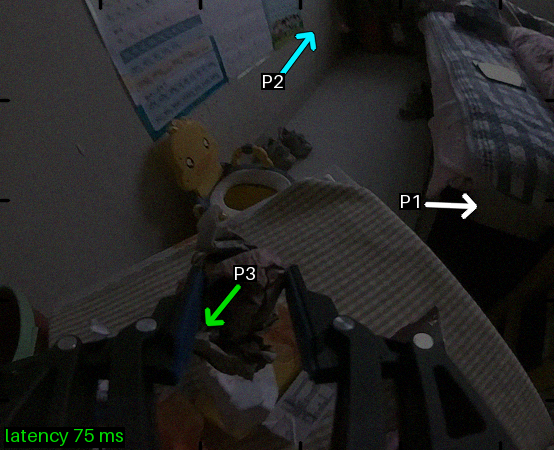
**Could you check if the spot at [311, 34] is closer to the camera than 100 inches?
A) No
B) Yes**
B

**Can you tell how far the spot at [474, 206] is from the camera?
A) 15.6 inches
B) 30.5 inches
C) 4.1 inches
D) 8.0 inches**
A

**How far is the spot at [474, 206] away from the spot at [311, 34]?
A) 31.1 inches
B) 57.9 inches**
B

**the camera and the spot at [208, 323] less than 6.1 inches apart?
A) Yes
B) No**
A

